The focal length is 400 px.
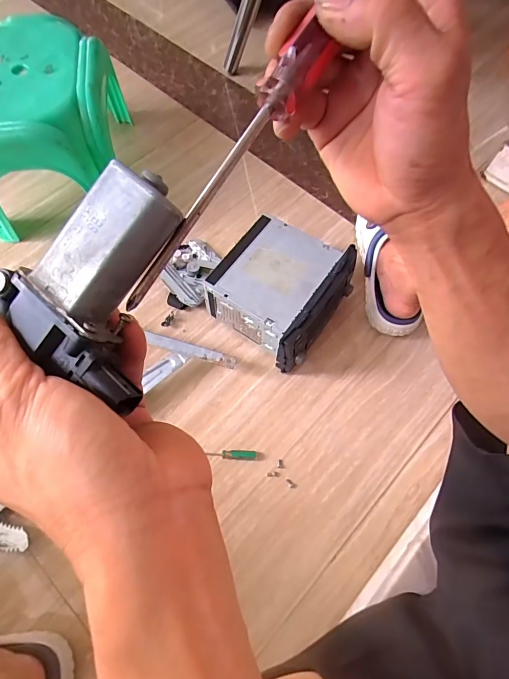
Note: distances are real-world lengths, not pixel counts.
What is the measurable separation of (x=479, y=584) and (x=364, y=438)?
28.7cm

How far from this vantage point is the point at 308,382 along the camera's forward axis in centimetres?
68.7

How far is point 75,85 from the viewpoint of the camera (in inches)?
23.57

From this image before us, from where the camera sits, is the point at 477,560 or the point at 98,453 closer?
the point at 98,453

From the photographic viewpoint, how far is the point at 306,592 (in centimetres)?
56.2

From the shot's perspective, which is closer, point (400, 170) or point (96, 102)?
point (400, 170)

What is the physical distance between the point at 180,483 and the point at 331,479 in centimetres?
52.1

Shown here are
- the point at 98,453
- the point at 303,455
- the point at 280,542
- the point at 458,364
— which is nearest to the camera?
the point at 98,453

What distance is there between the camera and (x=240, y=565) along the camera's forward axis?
0.557m

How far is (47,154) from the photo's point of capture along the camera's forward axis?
0.598 m

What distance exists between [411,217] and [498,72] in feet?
3.862

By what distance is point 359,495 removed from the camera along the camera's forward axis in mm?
618

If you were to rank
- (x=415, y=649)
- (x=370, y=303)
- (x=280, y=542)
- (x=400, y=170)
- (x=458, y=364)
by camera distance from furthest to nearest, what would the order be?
(x=370, y=303) > (x=280, y=542) > (x=415, y=649) > (x=458, y=364) > (x=400, y=170)

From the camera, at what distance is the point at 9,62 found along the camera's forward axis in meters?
0.620

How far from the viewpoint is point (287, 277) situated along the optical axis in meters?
0.633

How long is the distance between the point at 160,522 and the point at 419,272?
0.222m

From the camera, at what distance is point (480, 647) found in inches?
13.46

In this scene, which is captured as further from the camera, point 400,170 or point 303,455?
point 303,455

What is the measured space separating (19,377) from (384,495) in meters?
0.596

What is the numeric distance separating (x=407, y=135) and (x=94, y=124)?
0.594 m

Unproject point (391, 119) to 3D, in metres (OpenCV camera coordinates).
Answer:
(0.064, -0.104, 0.192)

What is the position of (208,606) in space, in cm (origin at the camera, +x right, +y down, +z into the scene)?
(-1.7, 9.7, 14.4)

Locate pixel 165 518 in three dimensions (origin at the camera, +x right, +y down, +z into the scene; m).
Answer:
(-0.033, 0.065, 0.143)
